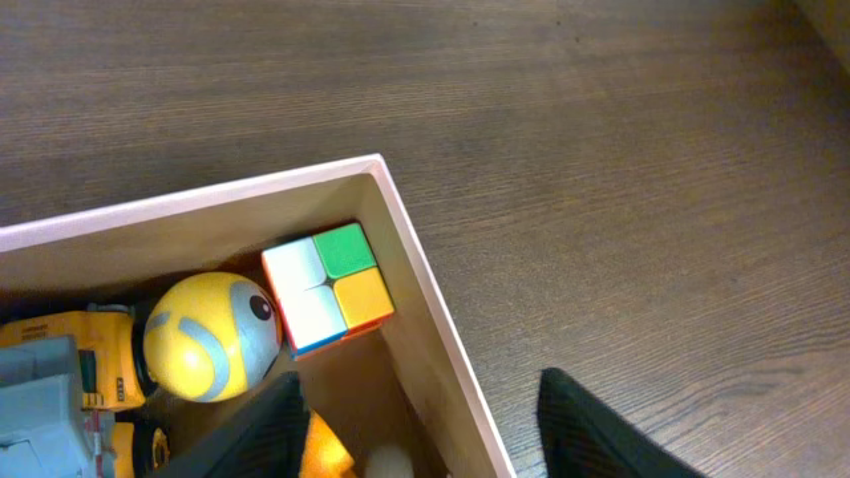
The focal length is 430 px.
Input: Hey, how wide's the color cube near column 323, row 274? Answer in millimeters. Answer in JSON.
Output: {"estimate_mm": 49}
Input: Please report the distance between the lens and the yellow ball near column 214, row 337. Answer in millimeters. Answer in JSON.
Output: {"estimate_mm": 178}
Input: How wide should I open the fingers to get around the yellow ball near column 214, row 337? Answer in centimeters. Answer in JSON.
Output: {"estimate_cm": 5.4}
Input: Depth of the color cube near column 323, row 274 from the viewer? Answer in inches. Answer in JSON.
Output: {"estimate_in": 8.2}
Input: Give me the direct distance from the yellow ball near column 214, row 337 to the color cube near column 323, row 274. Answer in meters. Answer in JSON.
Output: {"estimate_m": 0.055}
